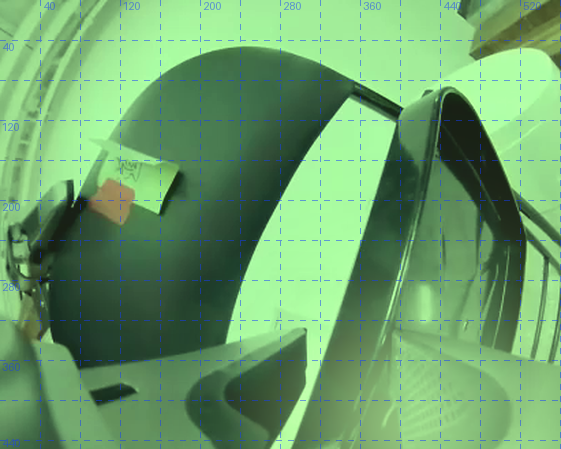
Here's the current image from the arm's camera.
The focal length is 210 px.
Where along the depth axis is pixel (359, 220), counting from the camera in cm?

Approx. 94.6 centimetres.

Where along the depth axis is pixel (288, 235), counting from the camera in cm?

Approx. 98.2 centimetres.

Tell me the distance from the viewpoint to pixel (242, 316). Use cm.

Approx. 103.9 centimetres.

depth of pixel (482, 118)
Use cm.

Approx. 31.7 centimetres.

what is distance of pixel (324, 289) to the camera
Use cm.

Approx. 98.9 centimetres.

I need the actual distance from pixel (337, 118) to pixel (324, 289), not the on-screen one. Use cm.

Approx. 85.9 centimetres.

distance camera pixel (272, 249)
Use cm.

Approx. 99.5 centimetres.

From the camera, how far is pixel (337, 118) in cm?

Approx. 91.8 centimetres.

